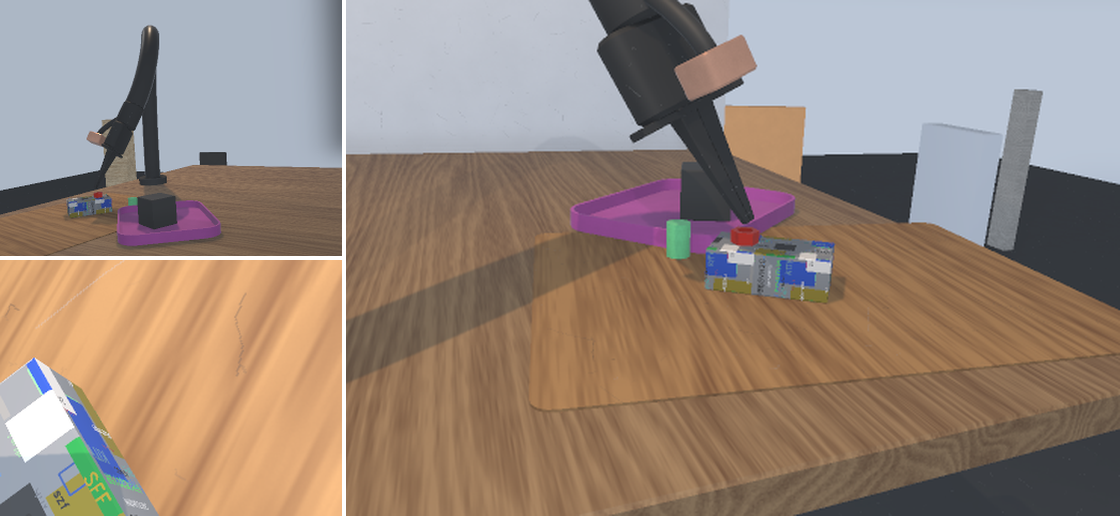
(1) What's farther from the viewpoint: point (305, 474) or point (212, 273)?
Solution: The more distant is point (212, 273).
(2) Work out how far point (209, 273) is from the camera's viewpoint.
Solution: Roughly 17.0 cm.
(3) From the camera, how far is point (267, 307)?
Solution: 16.2 cm.
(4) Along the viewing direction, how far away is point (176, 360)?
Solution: I'd say 16.5 cm.
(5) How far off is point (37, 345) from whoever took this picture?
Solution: Maybe 18.0 cm.
